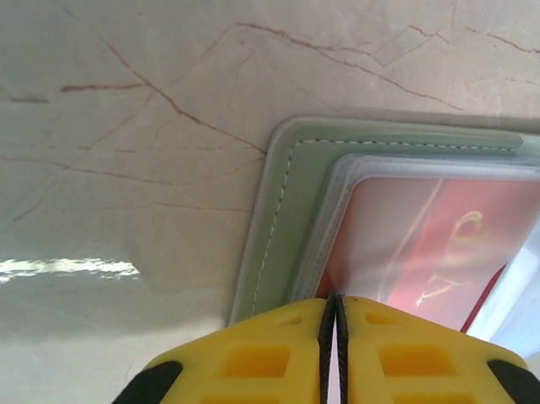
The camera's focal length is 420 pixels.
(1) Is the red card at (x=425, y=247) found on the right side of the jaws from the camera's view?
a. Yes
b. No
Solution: a.
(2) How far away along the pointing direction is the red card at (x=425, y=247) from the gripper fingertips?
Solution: 1.1 centimeters
